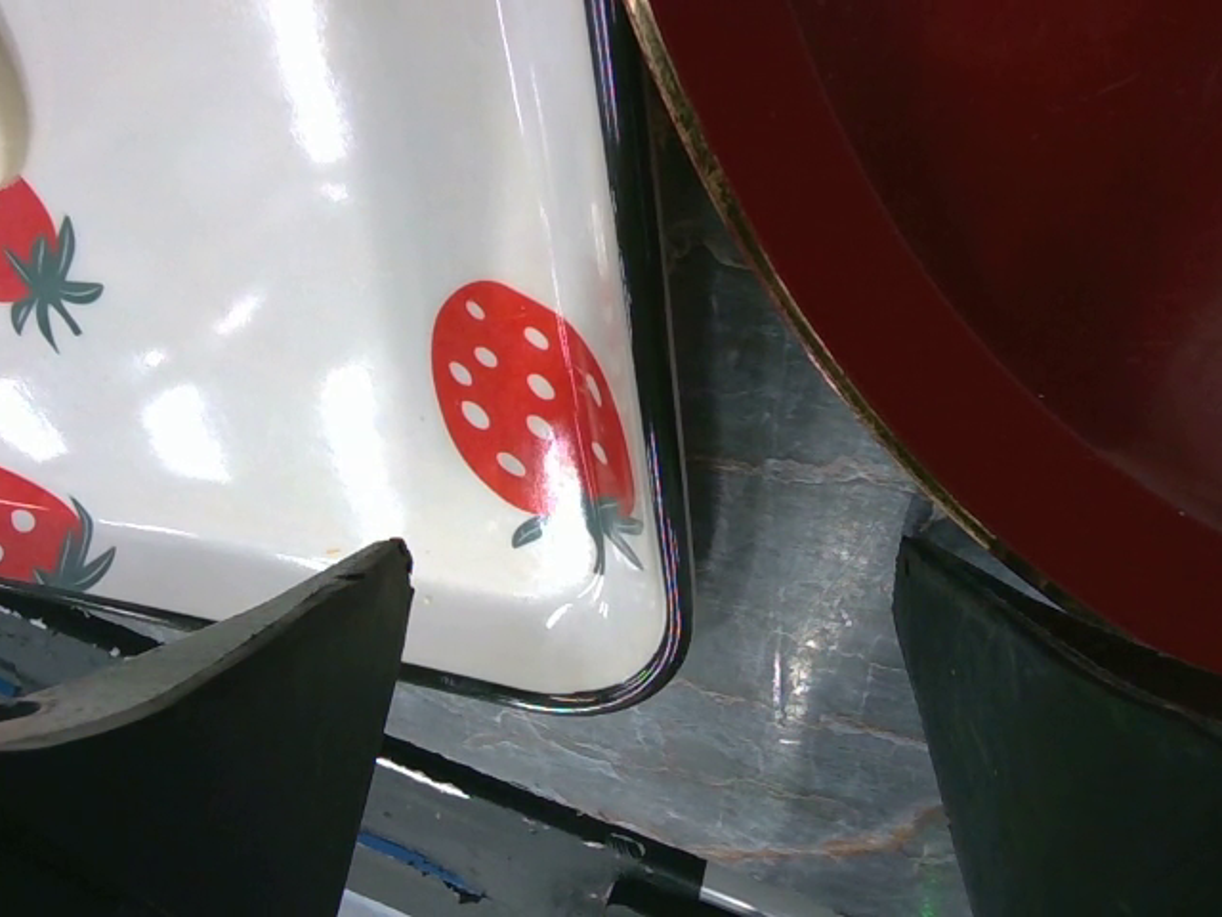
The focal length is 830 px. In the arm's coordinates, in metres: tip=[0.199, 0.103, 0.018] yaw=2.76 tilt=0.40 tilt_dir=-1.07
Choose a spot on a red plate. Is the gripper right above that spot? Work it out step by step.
Red plate: at (1104, 209)
Spot straight below the gripper: (652, 556)
Gap right in the image ≈ 0.057 m
Gap up in the image ≈ 0.066 m
Image right, in the arm's axes = (cos(yaw), sin(yaw)) = (cos(2.76), sin(2.76)) = (-0.928, 0.372)
Image up, in the arm's axes = (-sin(yaw), cos(yaw)) = (-0.372, -0.928)
Move = gap right × image right + gap up × image up = 0.057 × (-0.928, 0.372) + 0.066 × (-0.372, -0.928) = (-0.077, -0.040) m
Goal = tip + move = (0.199, 0.103) + (-0.077, -0.040) = (0.122, 0.063) m
Length of the move = √((-0.077)² + (-0.040)²) = 0.087 m
Lined up (within 0.02 m)? 0.087 ≥ 0.02, so no
